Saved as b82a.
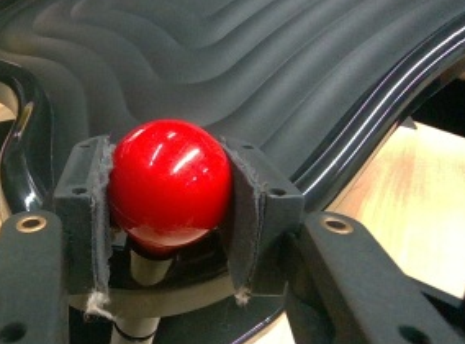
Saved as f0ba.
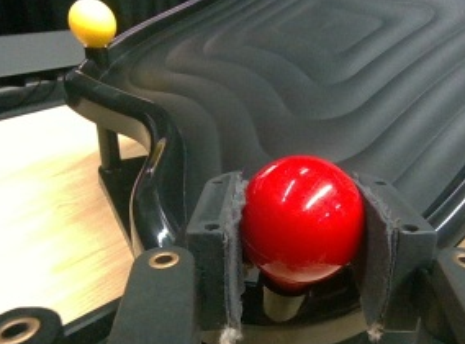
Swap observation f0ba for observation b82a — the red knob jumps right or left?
Left.

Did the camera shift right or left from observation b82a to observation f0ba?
Left.

